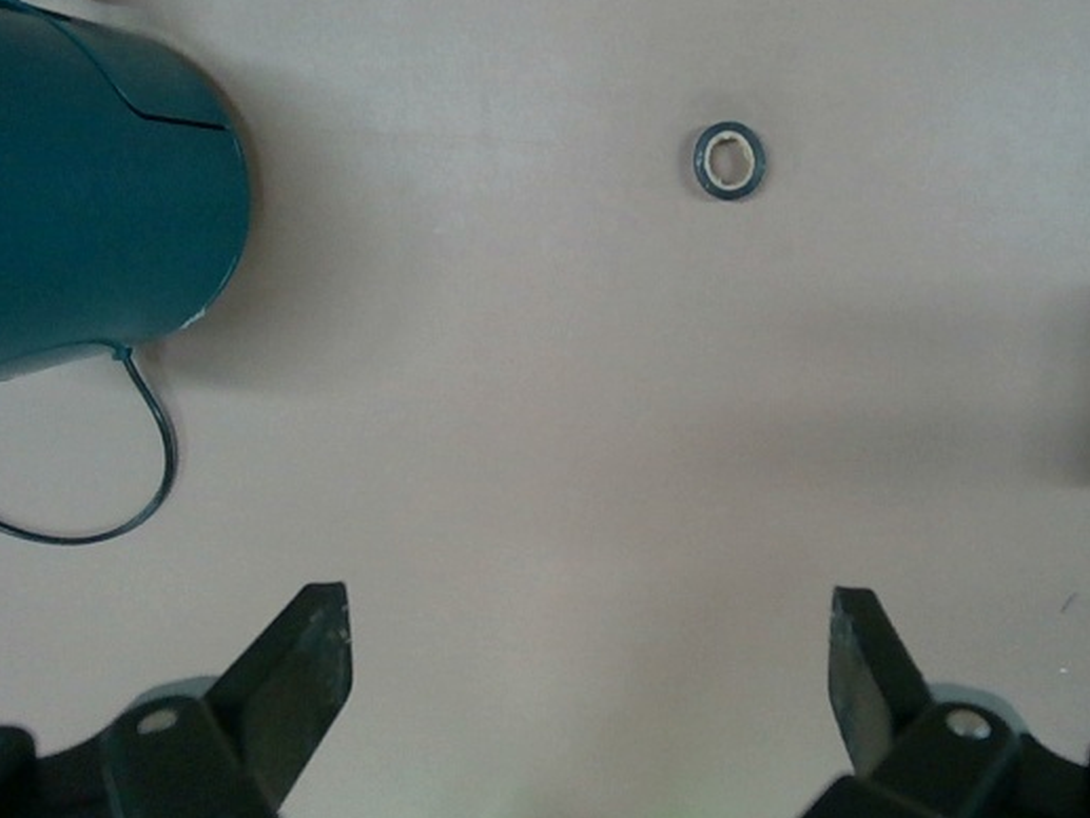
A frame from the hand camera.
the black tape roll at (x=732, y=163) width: 5.3 cm
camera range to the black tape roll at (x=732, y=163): 59.7 cm
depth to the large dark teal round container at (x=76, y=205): 42.0 cm
